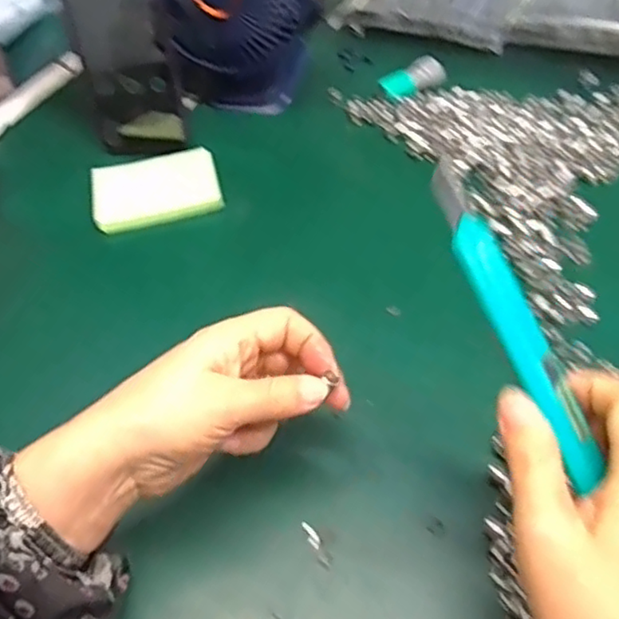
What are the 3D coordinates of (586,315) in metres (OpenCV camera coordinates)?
(0.180, 0.004, 0.412)

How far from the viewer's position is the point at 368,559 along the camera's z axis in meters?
0.329

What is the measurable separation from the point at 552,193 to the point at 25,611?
0.428m

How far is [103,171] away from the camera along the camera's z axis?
528mm

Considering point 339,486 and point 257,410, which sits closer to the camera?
point 257,410

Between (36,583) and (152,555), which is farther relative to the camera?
(152,555)

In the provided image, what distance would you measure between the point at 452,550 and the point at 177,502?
0.147m

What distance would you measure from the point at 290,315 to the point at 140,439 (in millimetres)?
92

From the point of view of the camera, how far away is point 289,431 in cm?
37.7

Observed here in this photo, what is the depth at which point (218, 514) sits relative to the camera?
0.347 meters

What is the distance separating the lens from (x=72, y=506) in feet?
0.893

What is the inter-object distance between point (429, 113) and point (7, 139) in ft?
1.314

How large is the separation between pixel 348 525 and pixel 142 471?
0.394 feet

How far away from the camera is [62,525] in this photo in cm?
27.3

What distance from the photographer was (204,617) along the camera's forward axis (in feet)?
1.044

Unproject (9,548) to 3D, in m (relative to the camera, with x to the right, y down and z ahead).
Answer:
(-0.117, 0.093, 0.254)

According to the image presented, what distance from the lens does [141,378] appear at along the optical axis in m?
0.287

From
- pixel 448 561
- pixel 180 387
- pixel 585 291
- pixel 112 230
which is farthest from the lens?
pixel 112 230

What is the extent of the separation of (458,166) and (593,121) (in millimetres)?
136

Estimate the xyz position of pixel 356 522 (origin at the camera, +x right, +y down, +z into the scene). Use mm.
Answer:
(25, 113, 343)

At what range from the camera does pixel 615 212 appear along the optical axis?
0.502 meters

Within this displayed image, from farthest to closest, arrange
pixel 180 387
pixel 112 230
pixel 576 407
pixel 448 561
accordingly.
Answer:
pixel 112 230 → pixel 448 561 → pixel 180 387 → pixel 576 407

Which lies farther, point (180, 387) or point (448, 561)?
point (448, 561)
